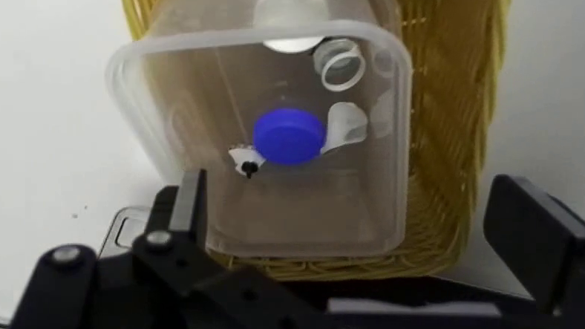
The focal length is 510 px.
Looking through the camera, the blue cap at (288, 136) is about 28 centimetres away.
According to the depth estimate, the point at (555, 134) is 34 centimetres from the camera.
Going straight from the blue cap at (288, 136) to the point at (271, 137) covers 1 centimetre.
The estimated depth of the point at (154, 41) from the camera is 18 centimetres.
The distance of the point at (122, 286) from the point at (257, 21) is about 11 centimetres.
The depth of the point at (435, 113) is 30 centimetres.
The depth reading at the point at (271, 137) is 28 centimetres.
